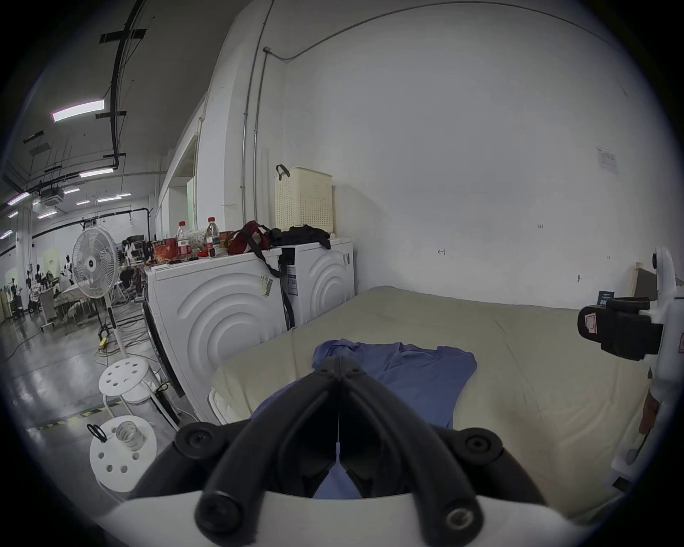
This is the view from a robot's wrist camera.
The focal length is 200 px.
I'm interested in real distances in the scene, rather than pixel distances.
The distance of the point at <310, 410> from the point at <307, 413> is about 3 millimeters.
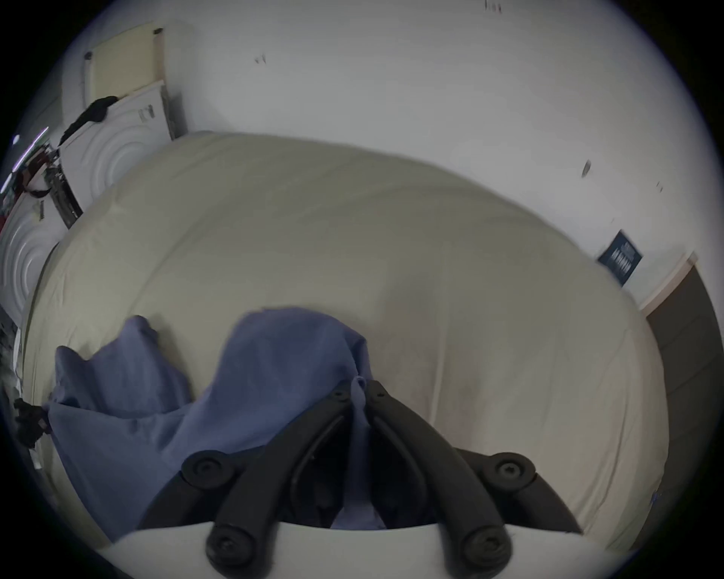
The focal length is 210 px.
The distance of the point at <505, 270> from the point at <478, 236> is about 63 millimeters.
